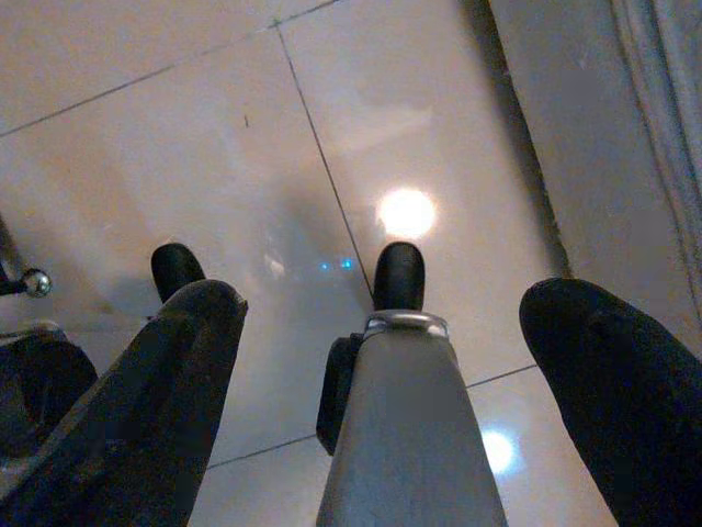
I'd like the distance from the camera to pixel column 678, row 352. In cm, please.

roughly 6.7cm

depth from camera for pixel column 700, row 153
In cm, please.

roughly 29.2cm

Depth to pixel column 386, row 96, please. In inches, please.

roughly 23.0in

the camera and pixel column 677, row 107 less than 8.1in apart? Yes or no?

no

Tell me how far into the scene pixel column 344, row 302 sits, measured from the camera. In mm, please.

roughly 632mm

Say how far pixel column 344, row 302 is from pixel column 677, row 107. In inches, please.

roughly 17.2in

